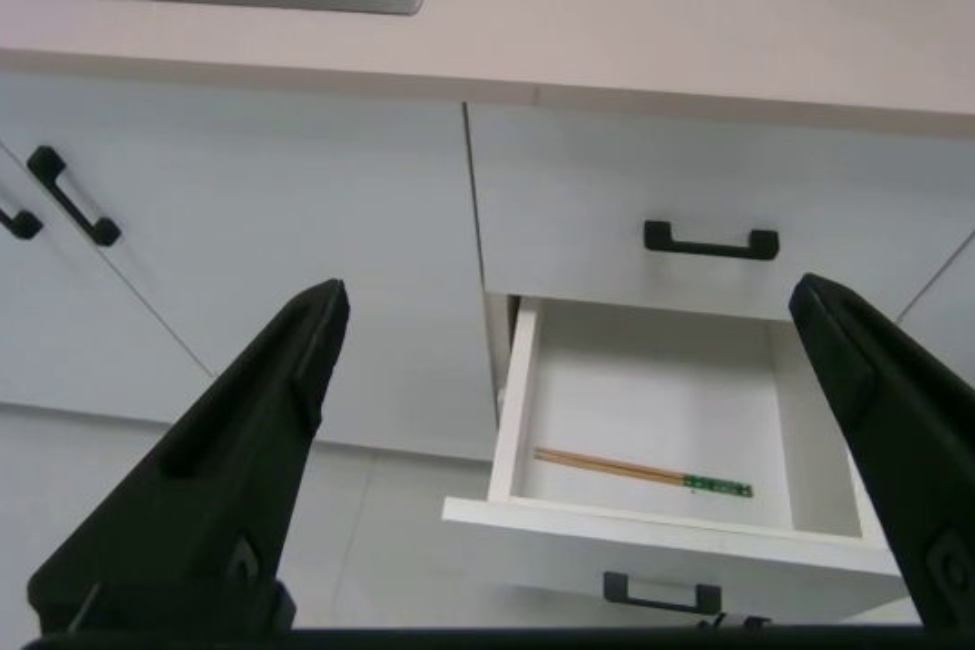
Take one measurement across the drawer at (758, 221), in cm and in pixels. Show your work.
Actual size ≈ 34.8 cm
Edge pixels: (478, 200), (967, 237)
Size in pixels = √((967 - 478)² + (237 - 200)²) = 490 px
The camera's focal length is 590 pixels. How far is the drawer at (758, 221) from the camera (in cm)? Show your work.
Depth = focal length · actual size / size in pixels = 590 · 34.8 / 490 = 41.9 cm
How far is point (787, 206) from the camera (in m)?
0.40
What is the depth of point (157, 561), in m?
0.07
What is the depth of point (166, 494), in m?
0.08
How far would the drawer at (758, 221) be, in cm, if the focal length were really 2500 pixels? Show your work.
Depth = focal length · actual size / size in pixels = 2500 · 34.8 / 490 = 177.6 cm
